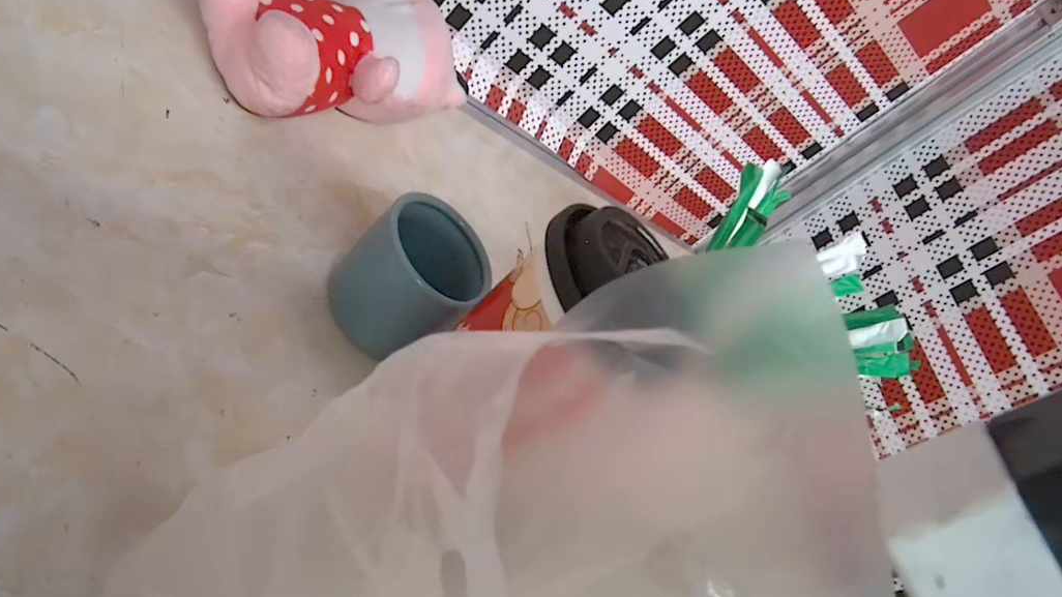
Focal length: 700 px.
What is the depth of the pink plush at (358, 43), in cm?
47.2
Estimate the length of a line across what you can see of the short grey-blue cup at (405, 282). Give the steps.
Real size ≈ 9.9 cm
Edges: (349, 339), (466, 222)
Size in the image = √((466 - 349)² + (339 - 222)²) = 165 px
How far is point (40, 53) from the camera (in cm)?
36.6
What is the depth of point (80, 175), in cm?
35.1
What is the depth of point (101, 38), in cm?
39.8
